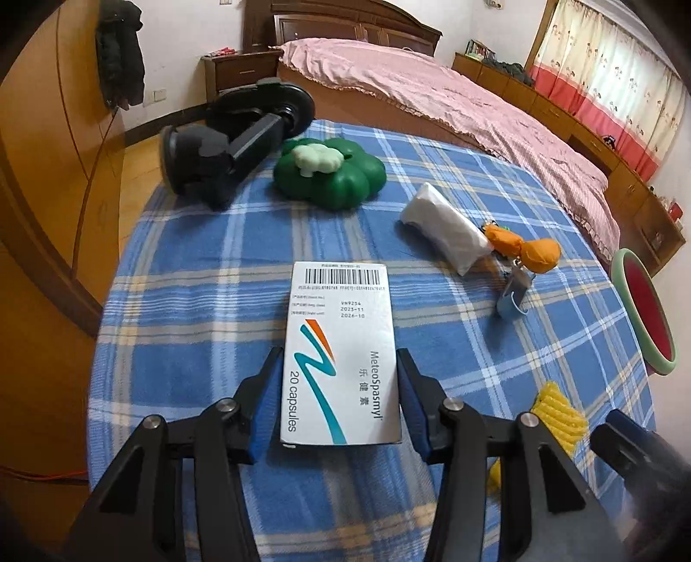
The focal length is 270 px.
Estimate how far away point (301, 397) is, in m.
0.099
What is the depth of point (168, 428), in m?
0.064
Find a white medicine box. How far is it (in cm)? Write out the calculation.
Position in the image: (341, 350)
Endpoints: (284, 354), (395, 354)
Apparent span = 395 - 284 = 111 px
True span ~ 4.8 cm
Distance from the camera = focal length * true span / apparent span = 270 * 4.8 / 111 = 11.7 cm
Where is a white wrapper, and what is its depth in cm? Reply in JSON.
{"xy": [445, 227], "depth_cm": 17.5}
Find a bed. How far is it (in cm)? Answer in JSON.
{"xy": [432, 95], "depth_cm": 80.3}
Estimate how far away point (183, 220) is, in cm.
17.2
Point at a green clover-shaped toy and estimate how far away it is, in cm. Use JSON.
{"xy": [331, 177], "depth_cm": 18.1}
